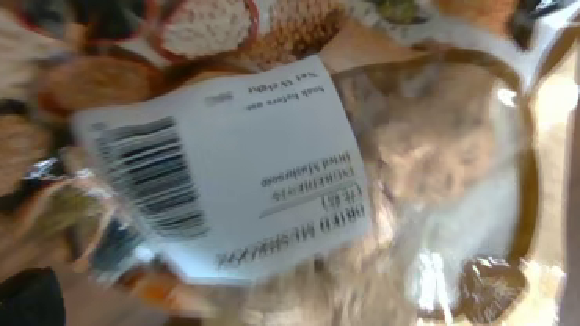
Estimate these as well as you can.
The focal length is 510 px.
How much distance separates the camera from point (549, 179) (mm)? Roughly is fine. Tell me briefly.

Estimated at 153 millimetres.

how far point (482, 260) from point (7, 112)
Answer in mm. Roughly is fine. Tell me briefly.

roughly 147 millimetres

Distance of point (58, 320) from the lens (mm)? Roughly is fine. Tell me briefly.

About 101 millimetres from the camera.

Depth of point (482, 260) from the viewer (mm)? Roughly is fine. Tell me briefly.

Around 159 millimetres.

